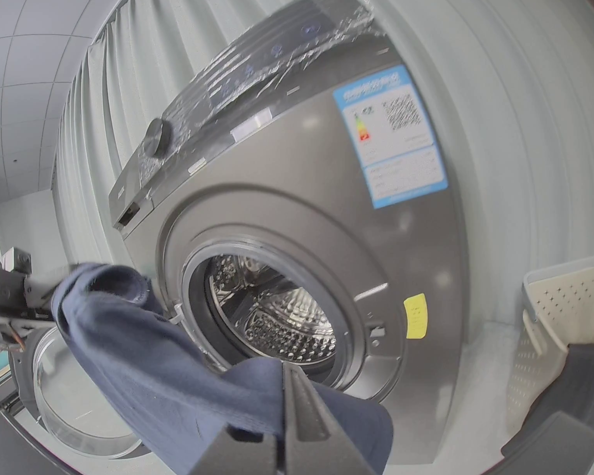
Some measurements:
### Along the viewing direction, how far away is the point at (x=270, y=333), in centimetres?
52.5

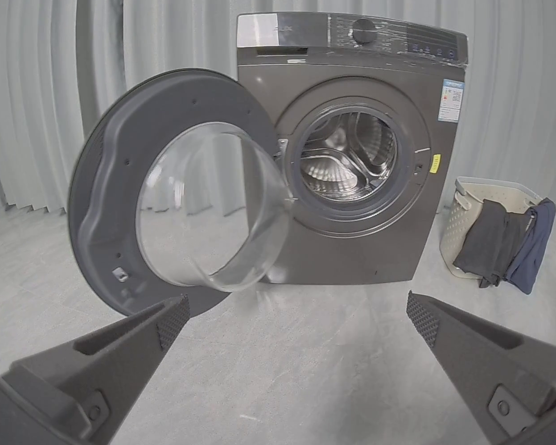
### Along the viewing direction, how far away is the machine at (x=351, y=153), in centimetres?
84.7

